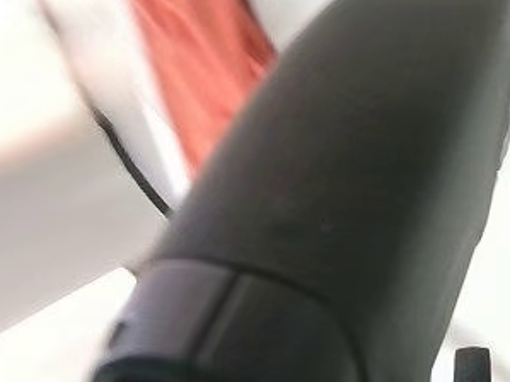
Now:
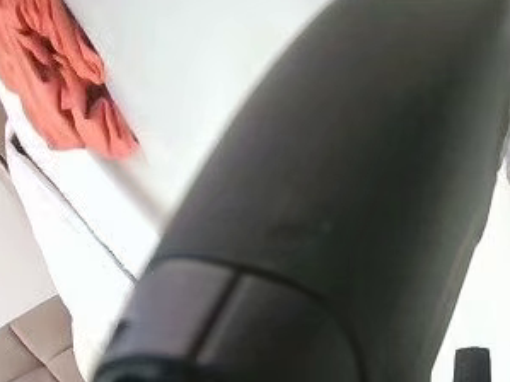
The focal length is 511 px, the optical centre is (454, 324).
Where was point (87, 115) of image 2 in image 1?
hidden
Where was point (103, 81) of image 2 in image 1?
hidden
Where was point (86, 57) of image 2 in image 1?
hidden
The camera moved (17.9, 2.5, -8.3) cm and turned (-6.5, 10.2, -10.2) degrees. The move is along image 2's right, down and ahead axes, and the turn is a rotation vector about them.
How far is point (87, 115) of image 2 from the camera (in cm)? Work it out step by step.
In image 1: hidden, so can't triangulate
Depth by eye ≈ 49.5 cm
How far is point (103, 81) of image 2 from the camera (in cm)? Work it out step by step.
In image 1: hidden, so can't triangulate
Depth by eye ≈ 49.9 cm
